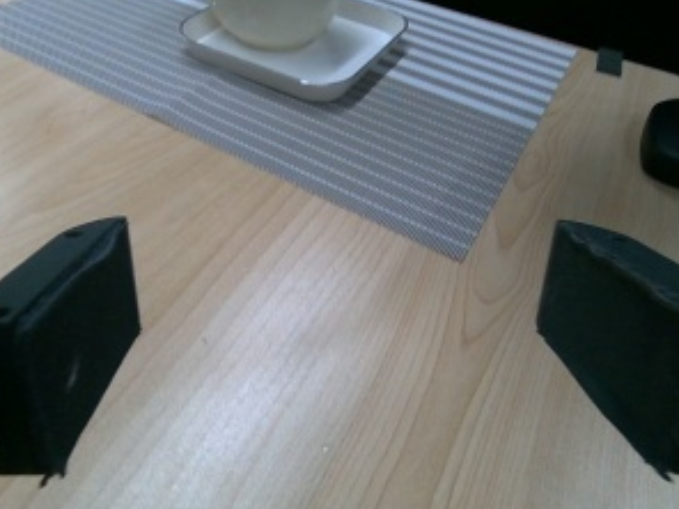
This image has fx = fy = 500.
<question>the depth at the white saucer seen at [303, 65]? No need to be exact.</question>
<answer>39 centimetres.</answer>
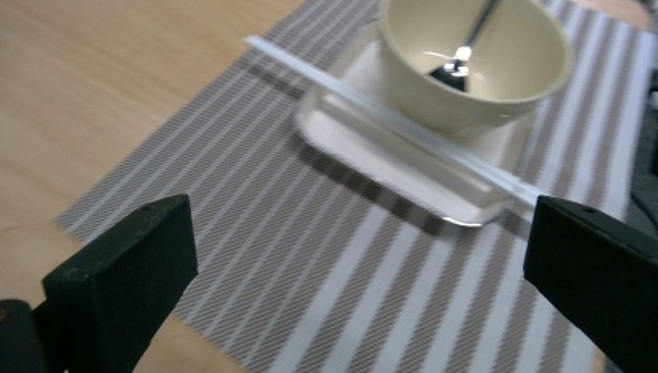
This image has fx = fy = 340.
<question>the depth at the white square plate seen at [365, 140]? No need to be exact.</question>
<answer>24 centimetres.</answer>
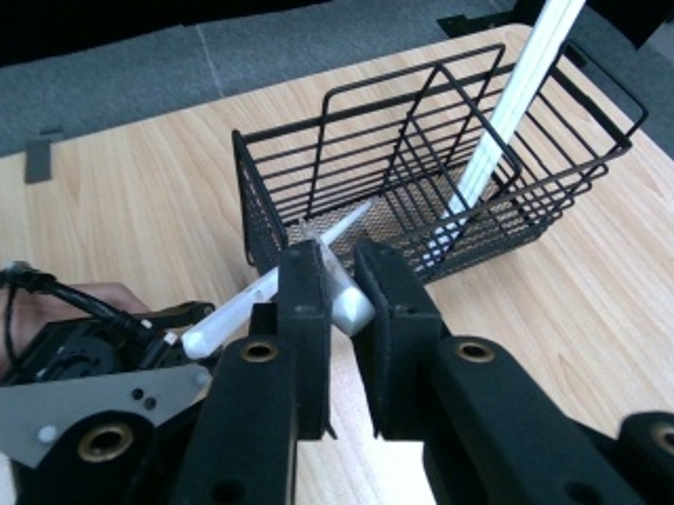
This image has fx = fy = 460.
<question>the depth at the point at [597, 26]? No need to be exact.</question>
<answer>158 centimetres.</answer>
